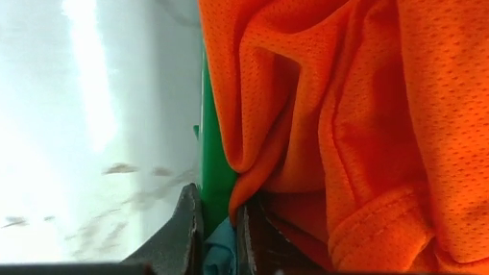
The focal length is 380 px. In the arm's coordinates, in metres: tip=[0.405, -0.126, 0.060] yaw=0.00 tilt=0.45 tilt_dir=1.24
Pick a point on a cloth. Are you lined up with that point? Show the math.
Cloth: pixel (366, 36)
Where the gripper would land: (209, 143)
Offset right in the picture ~ 0.033 m
Offset up in the picture ~ 0.065 m
Picture right, in the arm's axes = (cos(yaw), sin(yaw)) = (cos(0.00), sin(0.00)) = (1.000, 0.000)
Picture up, in the arm's axes = (-sin(yaw), cos(yaw)) = (0.000, 1.000)
Move = offset right * picture right + offset up * picture up = 0.033 * (1.000, 0.000) + 0.065 * (0.000, 1.000) = (0.033, 0.065) m
Target = tip + move = (0.405, -0.126) + (0.033, 0.065) = (0.438, -0.061) m
Length of the move = sqrt(0.033**2 + 0.065**2) = 0.073 m
Lined up (within 0.02 m)? 0.073 >= 0.02, so no
